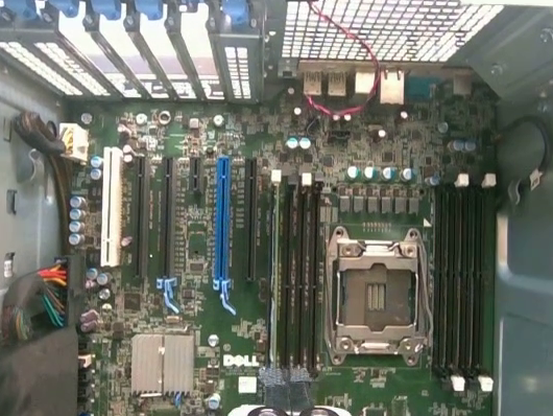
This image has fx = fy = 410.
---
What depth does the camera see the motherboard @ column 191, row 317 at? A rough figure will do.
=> 304 mm.
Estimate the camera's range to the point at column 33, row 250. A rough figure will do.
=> 270 mm.
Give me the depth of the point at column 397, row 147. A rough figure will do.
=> 319 mm.
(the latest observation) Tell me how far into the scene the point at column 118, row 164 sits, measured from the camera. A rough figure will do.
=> 301 mm.
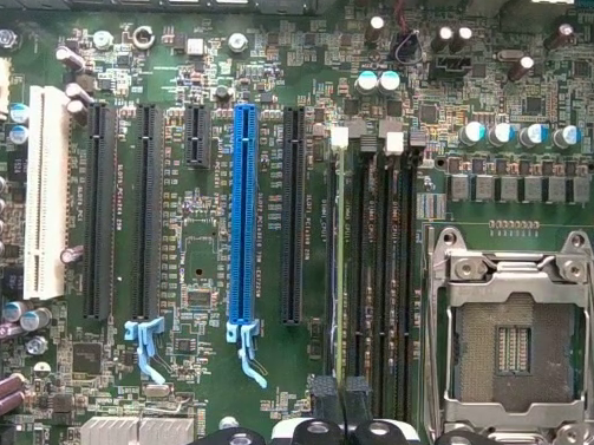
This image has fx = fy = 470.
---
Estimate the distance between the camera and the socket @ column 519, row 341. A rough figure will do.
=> 195 mm.
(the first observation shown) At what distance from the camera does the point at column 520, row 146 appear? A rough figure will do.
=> 293 mm.
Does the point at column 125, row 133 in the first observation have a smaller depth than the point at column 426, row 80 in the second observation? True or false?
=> False.
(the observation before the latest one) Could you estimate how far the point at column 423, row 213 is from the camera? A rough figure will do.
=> 316 mm.
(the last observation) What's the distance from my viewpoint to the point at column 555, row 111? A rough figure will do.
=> 198 mm.
